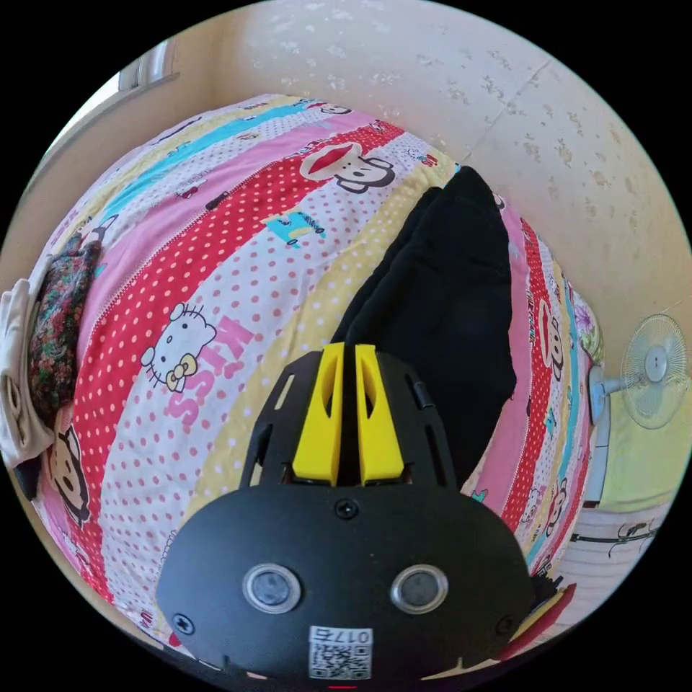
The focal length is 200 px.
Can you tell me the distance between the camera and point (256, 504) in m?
0.04

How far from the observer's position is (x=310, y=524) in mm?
41

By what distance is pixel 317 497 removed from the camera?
47 millimetres
